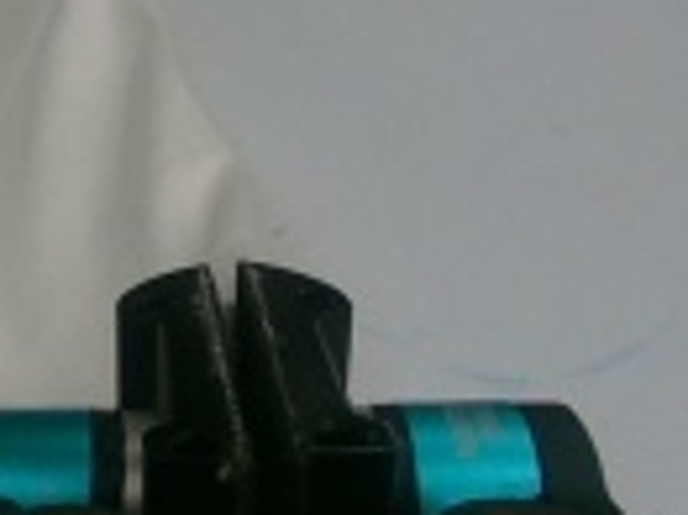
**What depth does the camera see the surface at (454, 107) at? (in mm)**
The camera is 283 millimeters from the surface at (454, 107).

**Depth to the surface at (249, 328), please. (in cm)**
10.7 centimeters from the camera.

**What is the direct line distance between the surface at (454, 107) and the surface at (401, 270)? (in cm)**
Roughly 5.9 centimeters in a straight line.

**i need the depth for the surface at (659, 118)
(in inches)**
Approximately 11.3 inches.

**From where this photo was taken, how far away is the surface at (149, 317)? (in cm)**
Somewhere near 10.4 centimeters.

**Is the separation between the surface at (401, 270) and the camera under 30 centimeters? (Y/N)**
Y

